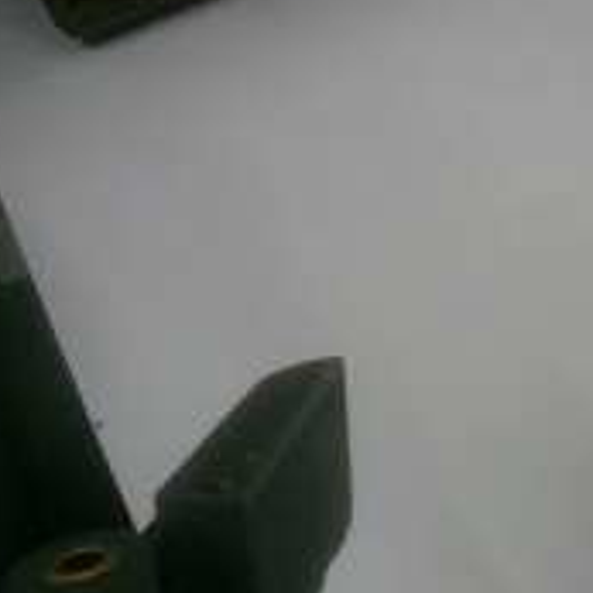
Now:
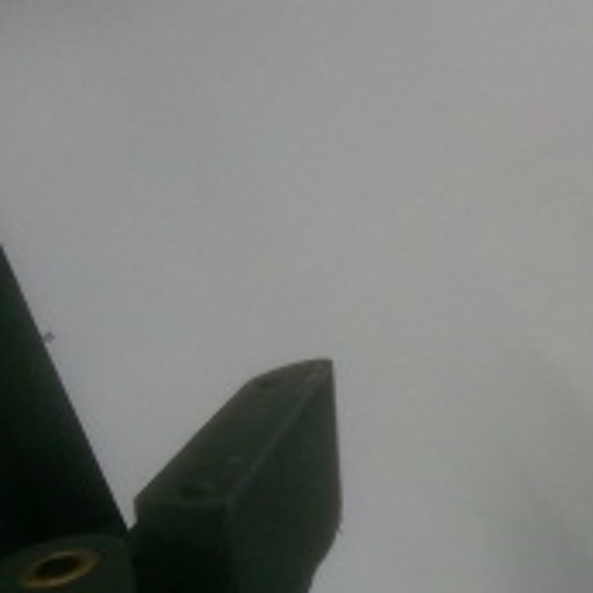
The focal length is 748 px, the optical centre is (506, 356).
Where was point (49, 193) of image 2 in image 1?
[95, 282]
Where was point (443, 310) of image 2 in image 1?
[454, 401]
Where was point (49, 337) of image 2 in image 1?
[91, 417]
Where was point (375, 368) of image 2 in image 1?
[390, 454]
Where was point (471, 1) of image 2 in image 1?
[483, 116]
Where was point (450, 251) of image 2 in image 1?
[461, 347]
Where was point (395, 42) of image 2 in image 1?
[414, 152]
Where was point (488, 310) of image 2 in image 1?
[494, 403]
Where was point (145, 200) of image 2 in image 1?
[183, 291]
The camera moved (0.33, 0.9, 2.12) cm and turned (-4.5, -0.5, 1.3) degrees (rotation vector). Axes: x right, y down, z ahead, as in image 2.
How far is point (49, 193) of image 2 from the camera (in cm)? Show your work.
In image 1: (95, 282)
Lens distortion: small
Corrected for the turn = (95, 282) rotated by (4.5, 0.5, -1.3) degrees = (97, 232)
Parallax in x = 97 − 49 = 48 px
Pixels from centre = 97 − 506 = -409 px
Depth = (focal length × move right − pixels from centre × move ahead) / parallax = (748 × 0.33 − (-409) × 2.12) / 48 = (246.84 − (-867.08)) / 48 = 1113.92 / 48 = 23.2 cm
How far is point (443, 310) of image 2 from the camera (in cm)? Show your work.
In image 1: (454, 401)
Lens distortion: small
Corrected for the turn = (454, 401) rotated by (4.5, 0.5, -1.3) degrees = (461, 343)
Parallax in y = 343 − 310 = 33 px
Pixels from centre = 343 − 356 = -13 px
Depth = (focal length × move down − pixels from centre × move ahead) / parallax = (748 × 0.9 − (-13) × 2.12) / 33 = (673.2 − (-27.56)) / 33 = 700.76 / 33 = 21.2 cm
